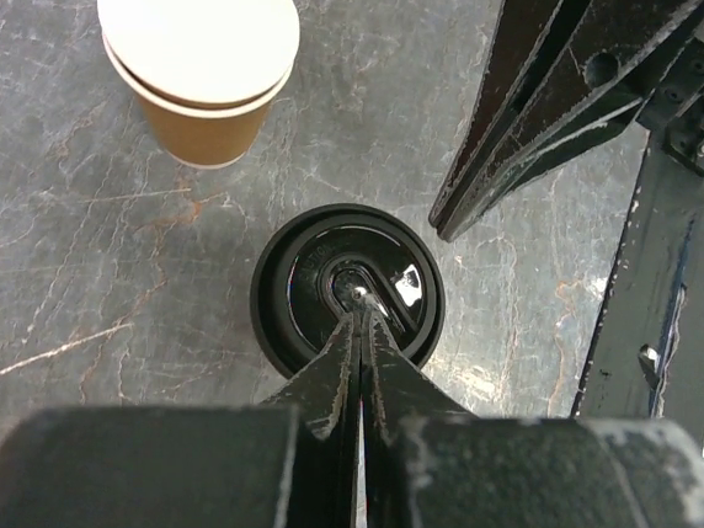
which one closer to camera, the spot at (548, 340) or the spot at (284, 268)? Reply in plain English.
That would be the spot at (284, 268).
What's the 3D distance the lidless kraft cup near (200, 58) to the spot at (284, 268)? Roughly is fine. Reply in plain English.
Around 0.10 meters.
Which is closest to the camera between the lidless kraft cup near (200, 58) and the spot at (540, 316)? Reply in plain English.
That's the lidless kraft cup near (200, 58).
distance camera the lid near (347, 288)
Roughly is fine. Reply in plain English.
Roughly 0.21 meters from the viewpoint.
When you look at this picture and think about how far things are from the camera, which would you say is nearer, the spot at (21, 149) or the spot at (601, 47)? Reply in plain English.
The spot at (601, 47), I think.
